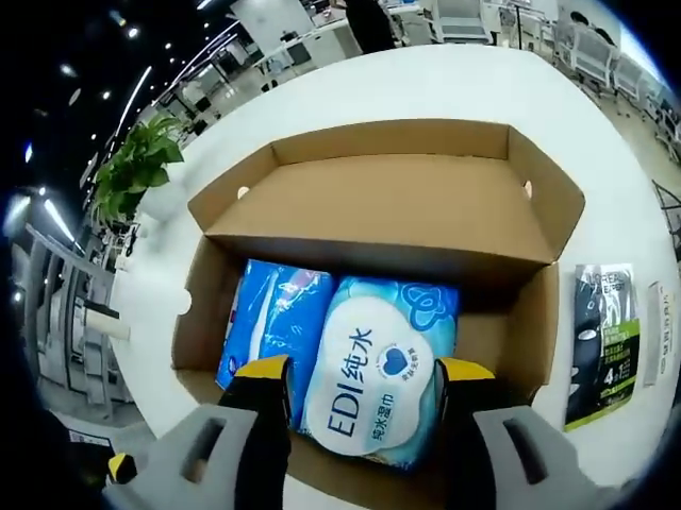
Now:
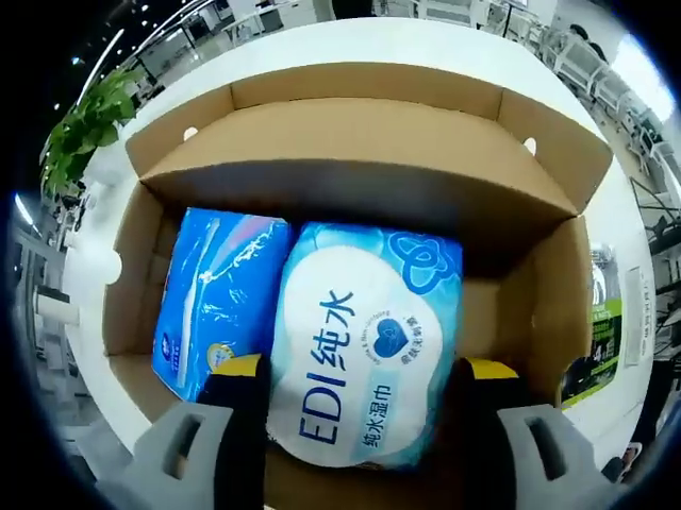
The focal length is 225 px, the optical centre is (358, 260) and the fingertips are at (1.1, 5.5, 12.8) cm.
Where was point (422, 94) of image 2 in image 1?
[438, 145]
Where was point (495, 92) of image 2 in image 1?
[502, 132]
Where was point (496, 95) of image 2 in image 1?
[503, 134]
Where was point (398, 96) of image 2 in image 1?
[418, 150]
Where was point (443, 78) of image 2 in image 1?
[454, 127]
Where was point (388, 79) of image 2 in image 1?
[409, 135]
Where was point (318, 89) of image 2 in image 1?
[349, 150]
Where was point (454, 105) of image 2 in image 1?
[466, 152]
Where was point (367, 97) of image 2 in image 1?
[392, 153]
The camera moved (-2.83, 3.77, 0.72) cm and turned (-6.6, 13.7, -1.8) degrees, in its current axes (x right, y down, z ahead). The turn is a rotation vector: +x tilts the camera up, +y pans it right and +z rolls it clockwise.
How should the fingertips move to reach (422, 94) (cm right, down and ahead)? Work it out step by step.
Same point in image 1: (438, 145)
Lens distortion: too large to triangulate
Depth ≈ 17.8 cm
Right of the camera ≈ 6.7 cm
Down from the camera ≈ -17.2 cm
From the fingertips = (right, down, depth) − fingertips = (6.7, -17.2, 17.8) − (1.1, 5.5, 12.8) = (5.6, -22.7, 5.0) cm
Between the fingers? no
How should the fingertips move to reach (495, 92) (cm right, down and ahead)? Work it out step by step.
Same point in image 1: (502, 132)
Lens distortion: too large to triangulate
Depth ≈ 14.8 cm
Right of the camera ≈ 14.0 cm
Down from the camera ≈ -17.2 cm
From the fingertips = (right, down, depth) − fingertips = (14.0, -17.2, 14.8) − (1.1, 5.5, 12.8) = (12.9, -22.7, 2.0) cm
Between the fingers? no
